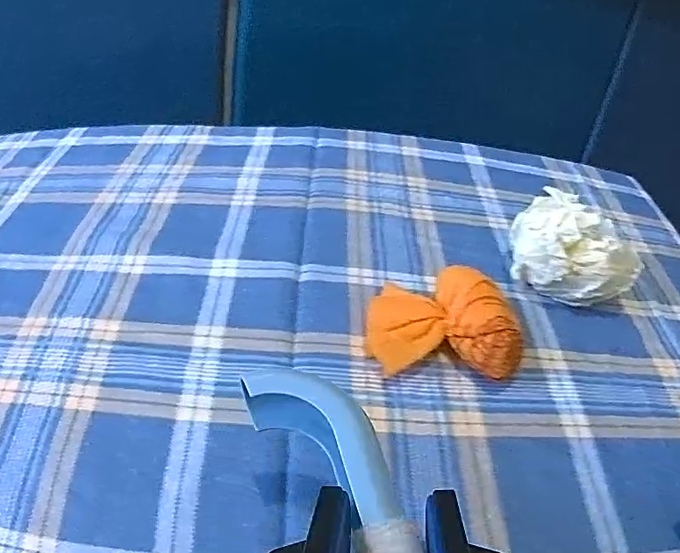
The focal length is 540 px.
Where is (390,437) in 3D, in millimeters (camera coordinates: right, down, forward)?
(18, 59, 194)

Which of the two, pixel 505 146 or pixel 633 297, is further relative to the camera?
pixel 505 146

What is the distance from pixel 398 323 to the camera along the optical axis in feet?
0.73

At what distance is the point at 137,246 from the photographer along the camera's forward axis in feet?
0.90

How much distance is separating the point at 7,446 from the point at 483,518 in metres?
0.18

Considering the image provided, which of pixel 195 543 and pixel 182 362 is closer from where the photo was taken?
pixel 195 543

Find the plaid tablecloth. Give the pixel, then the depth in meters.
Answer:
(53,377), 0.201 meters

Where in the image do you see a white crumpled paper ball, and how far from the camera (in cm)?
[573,248], 24.8 cm

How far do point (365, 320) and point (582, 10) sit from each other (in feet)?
1.74

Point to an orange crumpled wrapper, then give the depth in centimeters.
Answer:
(449, 329), 22.3 centimeters

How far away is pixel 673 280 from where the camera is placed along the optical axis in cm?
30.1

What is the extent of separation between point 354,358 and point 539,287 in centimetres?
11.0

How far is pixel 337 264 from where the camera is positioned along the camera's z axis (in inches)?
10.74

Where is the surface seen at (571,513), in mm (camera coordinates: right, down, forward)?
(85, 85, 172)

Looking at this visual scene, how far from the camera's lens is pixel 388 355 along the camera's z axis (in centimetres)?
21.5

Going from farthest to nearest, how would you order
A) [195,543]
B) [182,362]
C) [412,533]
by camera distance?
[182,362]
[195,543]
[412,533]

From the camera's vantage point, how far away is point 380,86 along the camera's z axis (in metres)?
0.57

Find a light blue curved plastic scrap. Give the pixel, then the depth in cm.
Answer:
(331, 439), 13.3 cm

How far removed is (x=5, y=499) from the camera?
15.5 centimetres

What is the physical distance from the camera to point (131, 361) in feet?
0.69

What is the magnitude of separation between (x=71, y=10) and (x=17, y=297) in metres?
0.36
